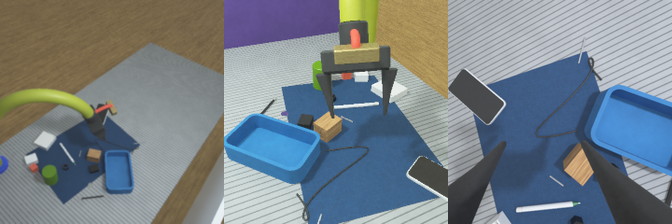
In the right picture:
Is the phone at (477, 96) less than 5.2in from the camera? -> no
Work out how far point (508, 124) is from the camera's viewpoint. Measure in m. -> 0.240m from the camera.
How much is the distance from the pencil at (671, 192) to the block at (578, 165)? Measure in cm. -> ~20.0cm
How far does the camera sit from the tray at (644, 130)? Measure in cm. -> It's 25.1cm away.
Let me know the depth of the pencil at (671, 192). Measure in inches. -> The depth is 9.7in.
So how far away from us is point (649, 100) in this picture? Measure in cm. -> Depth: 21.9cm.
